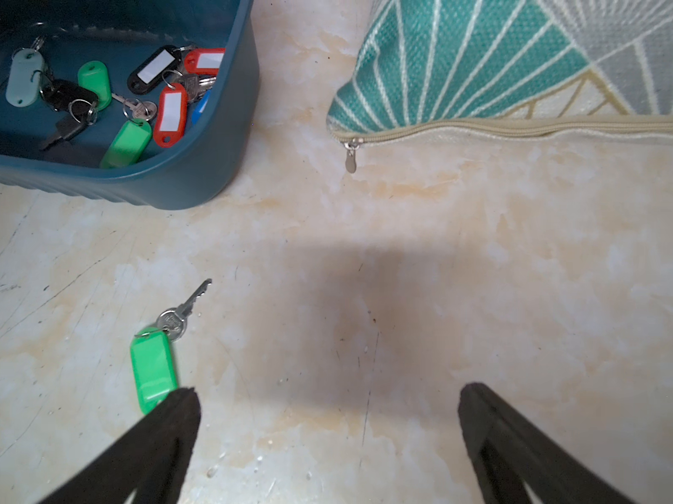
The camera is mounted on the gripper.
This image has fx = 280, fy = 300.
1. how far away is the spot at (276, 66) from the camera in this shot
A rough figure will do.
I'd say 23 cm.
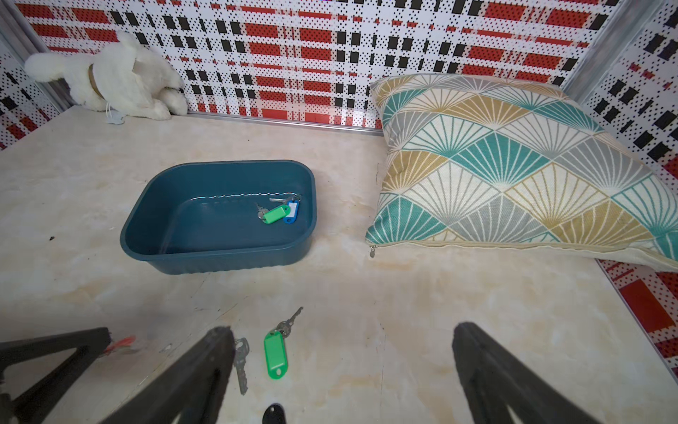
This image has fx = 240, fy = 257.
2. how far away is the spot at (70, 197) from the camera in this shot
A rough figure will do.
I'd say 41 cm.
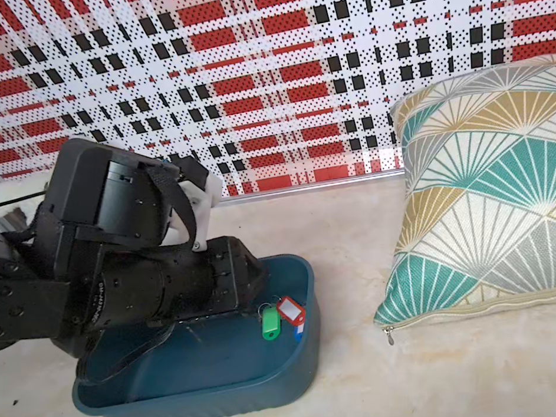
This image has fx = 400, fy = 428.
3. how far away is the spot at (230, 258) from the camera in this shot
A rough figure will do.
I'd say 39 cm.
